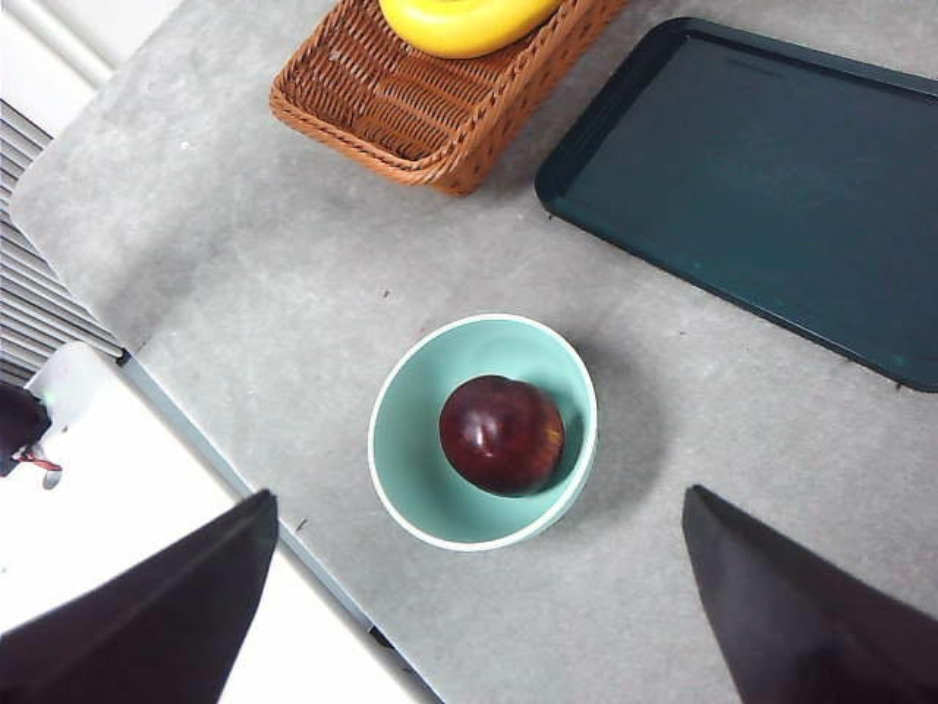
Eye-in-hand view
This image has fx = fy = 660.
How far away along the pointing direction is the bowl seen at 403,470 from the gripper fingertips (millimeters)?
200 millimeters
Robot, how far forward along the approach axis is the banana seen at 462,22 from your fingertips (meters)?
0.403 meters
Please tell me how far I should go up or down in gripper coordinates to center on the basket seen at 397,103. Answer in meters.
0.065 meters up
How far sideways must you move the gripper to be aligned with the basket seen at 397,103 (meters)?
0.063 meters to the left
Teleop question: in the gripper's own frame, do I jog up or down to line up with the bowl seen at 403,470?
Down
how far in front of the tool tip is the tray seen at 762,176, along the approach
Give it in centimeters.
28.4 centimeters
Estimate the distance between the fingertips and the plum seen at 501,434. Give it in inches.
7.5 inches
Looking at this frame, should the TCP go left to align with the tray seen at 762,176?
No
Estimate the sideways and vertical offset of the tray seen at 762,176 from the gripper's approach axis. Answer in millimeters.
160 millimeters to the right, 27 millimeters up
